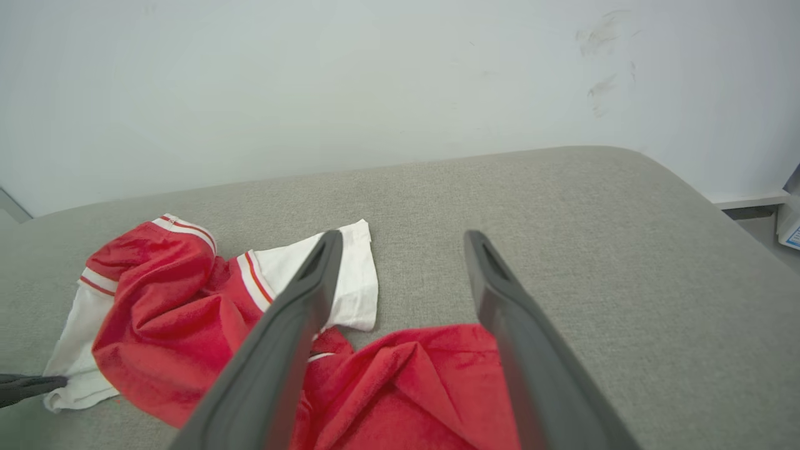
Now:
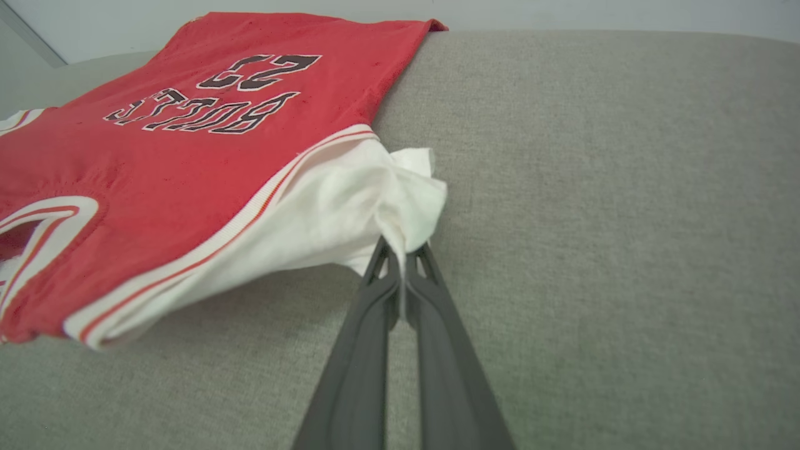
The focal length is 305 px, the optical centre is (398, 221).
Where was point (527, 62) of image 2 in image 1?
[441, 185]
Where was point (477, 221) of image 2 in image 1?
[428, 291]
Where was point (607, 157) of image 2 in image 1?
[497, 239]
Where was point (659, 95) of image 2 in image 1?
[522, 195]
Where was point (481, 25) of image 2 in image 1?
[408, 153]
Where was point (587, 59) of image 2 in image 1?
[477, 178]
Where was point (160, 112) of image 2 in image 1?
hidden
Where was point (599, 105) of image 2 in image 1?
[488, 208]
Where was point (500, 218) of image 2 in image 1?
[442, 287]
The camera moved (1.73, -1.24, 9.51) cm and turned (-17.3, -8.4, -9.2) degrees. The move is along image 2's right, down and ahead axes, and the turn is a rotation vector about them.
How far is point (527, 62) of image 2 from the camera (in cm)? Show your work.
In image 1: (441, 185)
Lens distortion: small
Without the rotation = (441, 185) rotated by (17.3, 8.4, 9.2) degrees = (508, 95)
Shift in y = 95 - 62 = 33 px
Pixels from centre = 95 - 221 = -126 px
Depth = (focal length * move down - pixels from centre * move ahead) / shift = (305 * (-1.24) - (-126) * 9.51) / 33 = (-378.2 - (-1198.26)) / 33 = 820.06 / 33 = 24.9 cm
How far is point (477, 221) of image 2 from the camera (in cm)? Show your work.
In image 1: (428, 291)
Lens distortion: small
Without the rotation = (428, 291) rotated by (17.3, 8.4, 9.2) degrees = (469, 206)
Shift in y = 206 - 221 = -15 px
Pixels from centre = 206 - 221 = -15 px
Depth = (focal length * move down - pixels from centre * move ahead) / shift = (305 * (-1.24) - (-15) * 9.51) / (-15) = (-378.2 - (-142.65)) / (-15) = -235.55 / (-15) = 15.7 cm
